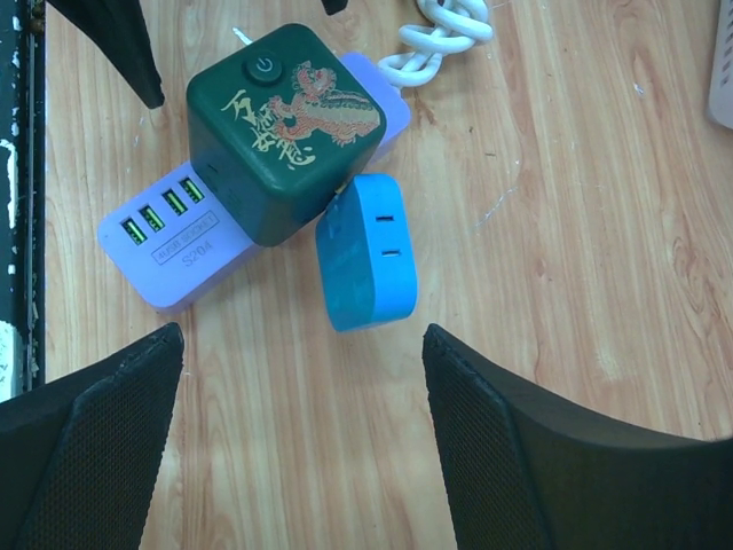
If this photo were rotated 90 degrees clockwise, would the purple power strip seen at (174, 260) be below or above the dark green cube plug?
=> above
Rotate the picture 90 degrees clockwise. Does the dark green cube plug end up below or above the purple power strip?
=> below
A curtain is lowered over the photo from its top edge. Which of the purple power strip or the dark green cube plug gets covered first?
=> the dark green cube plug
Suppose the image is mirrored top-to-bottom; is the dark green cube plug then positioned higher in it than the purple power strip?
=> no
